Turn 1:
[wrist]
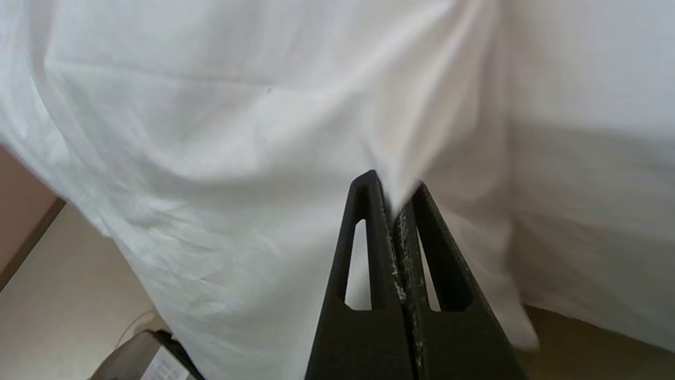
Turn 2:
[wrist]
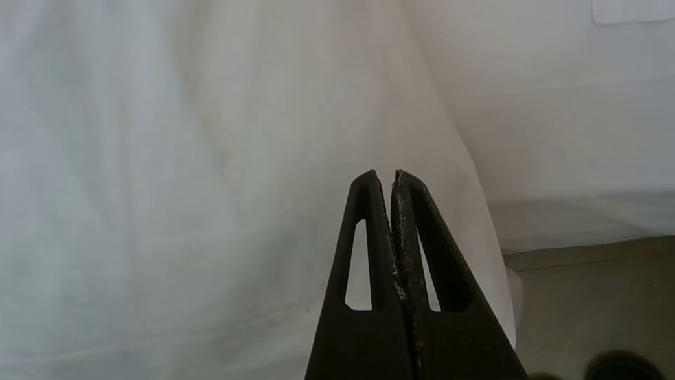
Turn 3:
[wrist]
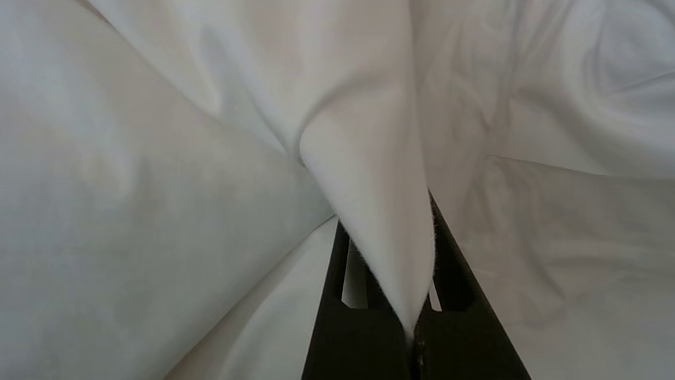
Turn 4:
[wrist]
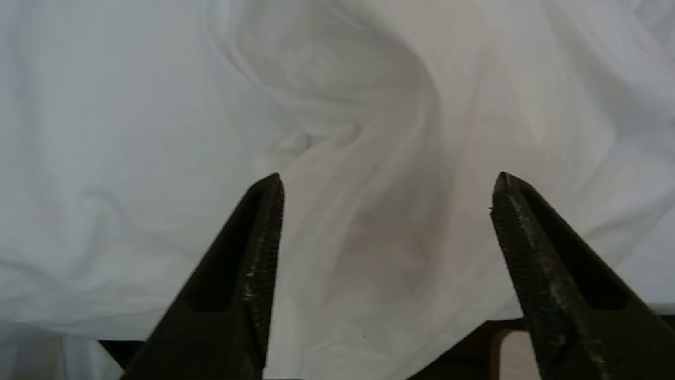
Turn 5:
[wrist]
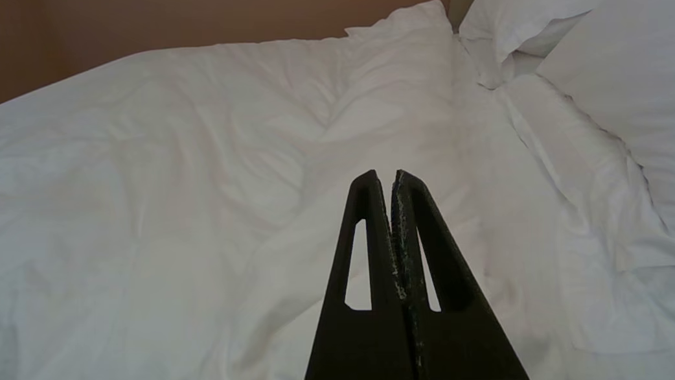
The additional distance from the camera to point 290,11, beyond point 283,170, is 1636 millimeters.
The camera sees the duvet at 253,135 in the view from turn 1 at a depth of 178 millimeters.
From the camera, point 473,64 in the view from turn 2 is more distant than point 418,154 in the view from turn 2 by 32 millimeters.
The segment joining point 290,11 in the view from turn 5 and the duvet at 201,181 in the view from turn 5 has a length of 1897 millimeters.
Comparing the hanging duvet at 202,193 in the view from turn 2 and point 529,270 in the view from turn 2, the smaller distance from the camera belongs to the hanging duvet at 202,193 in the view from turn 2.
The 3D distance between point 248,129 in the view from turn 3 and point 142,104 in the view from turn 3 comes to 43 millimeters.
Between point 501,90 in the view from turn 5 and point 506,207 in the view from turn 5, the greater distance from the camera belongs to point 501,90 in the view from turn 5.
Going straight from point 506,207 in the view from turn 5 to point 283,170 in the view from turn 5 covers 387 millimeters.
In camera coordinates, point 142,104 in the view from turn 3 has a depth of 170 millimeters.
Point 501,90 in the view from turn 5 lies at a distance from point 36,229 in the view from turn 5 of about 1003 millimeters.
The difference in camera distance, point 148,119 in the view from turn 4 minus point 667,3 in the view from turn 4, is -76 millimeters.
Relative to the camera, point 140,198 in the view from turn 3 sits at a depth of 164 millimeters.
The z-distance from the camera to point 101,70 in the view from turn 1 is 224 millimeters.
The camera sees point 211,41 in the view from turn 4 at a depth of 270 millimeters.
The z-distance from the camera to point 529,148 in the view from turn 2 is 208 millimeters.
